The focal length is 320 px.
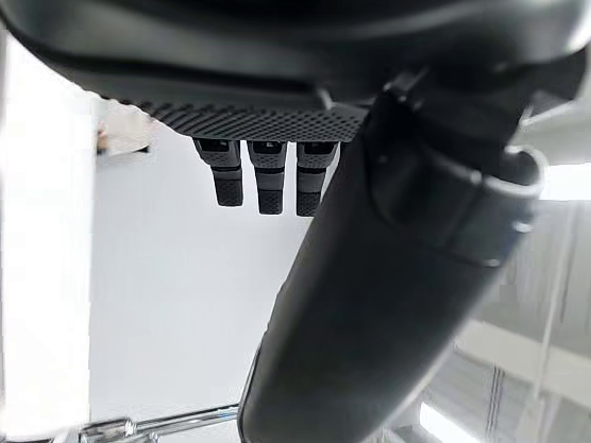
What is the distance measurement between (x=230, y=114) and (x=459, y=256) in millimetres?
56

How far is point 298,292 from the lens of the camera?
5.6 centimetres

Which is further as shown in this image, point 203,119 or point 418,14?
point 203,119

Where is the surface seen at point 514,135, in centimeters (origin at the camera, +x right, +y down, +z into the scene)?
(3.2, -1.2, 4.7)

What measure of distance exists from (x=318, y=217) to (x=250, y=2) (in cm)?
3.2

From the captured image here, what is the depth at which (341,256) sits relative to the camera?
0.051m

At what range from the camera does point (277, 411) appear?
2.60 inches

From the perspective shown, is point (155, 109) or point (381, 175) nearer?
point (381, 175)

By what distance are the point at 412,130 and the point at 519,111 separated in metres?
0.015

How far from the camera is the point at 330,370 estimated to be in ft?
0.194

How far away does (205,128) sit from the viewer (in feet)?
0.269

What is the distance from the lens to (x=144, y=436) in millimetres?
348

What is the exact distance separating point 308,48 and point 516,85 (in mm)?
29

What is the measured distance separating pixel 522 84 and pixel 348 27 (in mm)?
26

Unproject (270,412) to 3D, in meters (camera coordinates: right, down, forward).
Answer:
(-0.005, 0.041, 0.067)

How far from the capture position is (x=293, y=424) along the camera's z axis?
0.218 feet

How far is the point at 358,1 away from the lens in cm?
3.9

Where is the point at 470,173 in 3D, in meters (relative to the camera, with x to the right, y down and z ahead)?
(0.024, -0.007, 0.044)

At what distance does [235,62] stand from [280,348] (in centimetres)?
5.0

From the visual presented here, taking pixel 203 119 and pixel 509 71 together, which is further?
pixel 203 119

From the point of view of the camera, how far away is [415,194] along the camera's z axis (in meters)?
0.046
